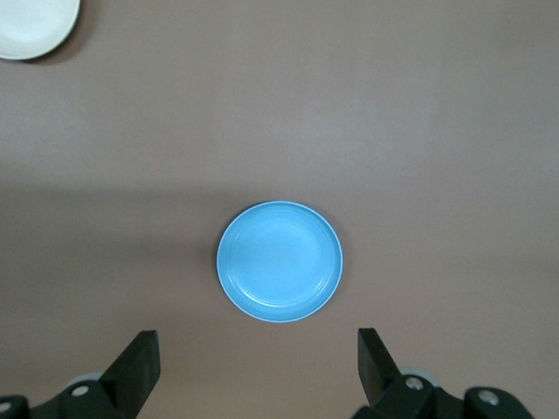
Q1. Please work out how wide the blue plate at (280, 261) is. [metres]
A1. 0.195 m

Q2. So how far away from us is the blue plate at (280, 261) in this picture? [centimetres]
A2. 54.6 cm

